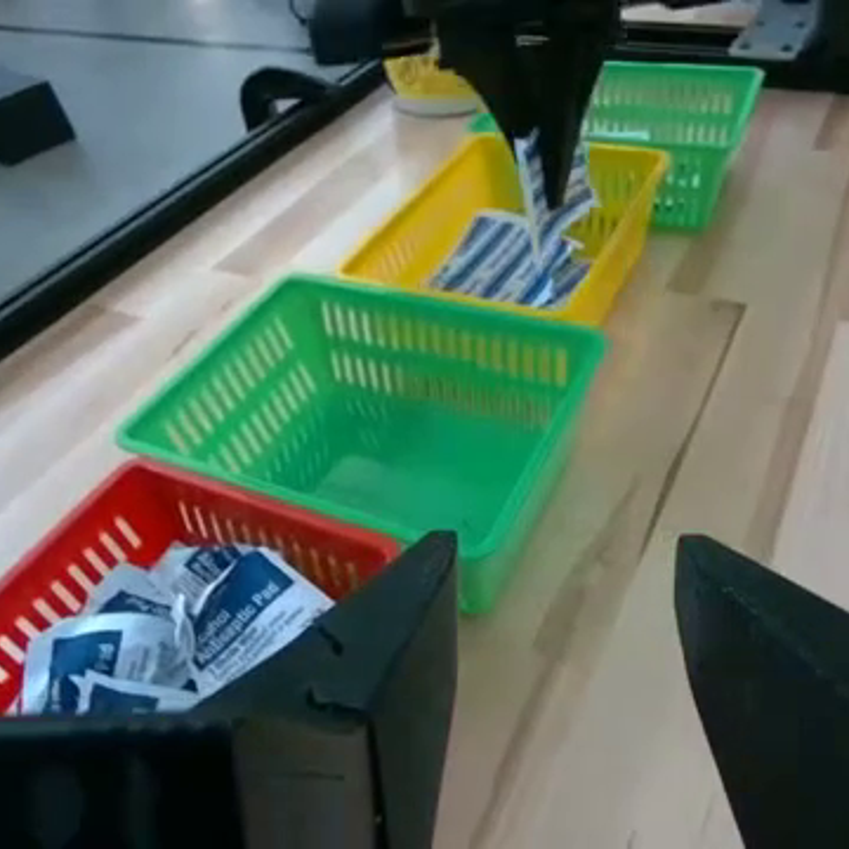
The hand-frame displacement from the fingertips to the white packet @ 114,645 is 119 mm to the left, 74 mm down and 83 mm forward.
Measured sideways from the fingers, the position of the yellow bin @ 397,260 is 62 mm to the left.
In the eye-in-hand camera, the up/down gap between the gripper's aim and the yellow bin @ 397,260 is 7 mm up.
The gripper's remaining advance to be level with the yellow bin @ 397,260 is 280 mm.
